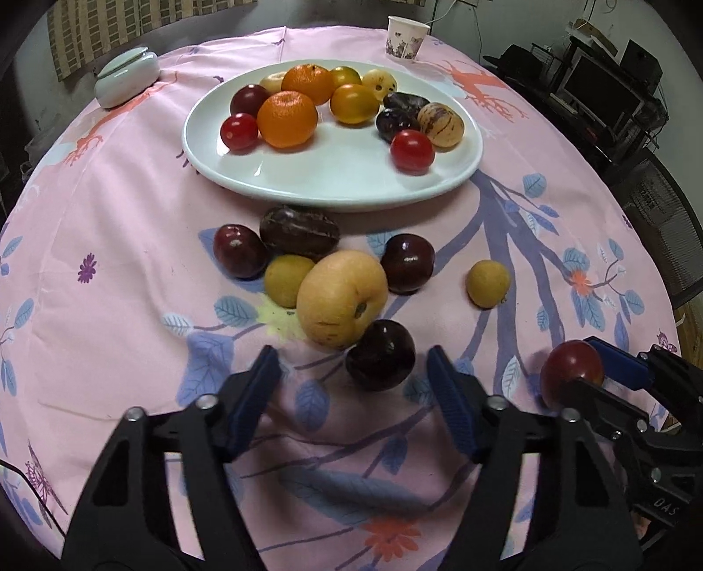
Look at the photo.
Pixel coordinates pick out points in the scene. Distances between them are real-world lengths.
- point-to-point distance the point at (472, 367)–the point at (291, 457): 10.5 cm
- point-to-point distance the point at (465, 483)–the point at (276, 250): 16.3 cm
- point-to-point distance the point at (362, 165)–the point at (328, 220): 7.9 cm
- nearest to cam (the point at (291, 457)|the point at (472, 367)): the point at (291, 457)
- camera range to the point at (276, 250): 14.5 cm
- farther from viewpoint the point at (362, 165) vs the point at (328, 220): the point at (362, 165)
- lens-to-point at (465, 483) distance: 9.9 cm
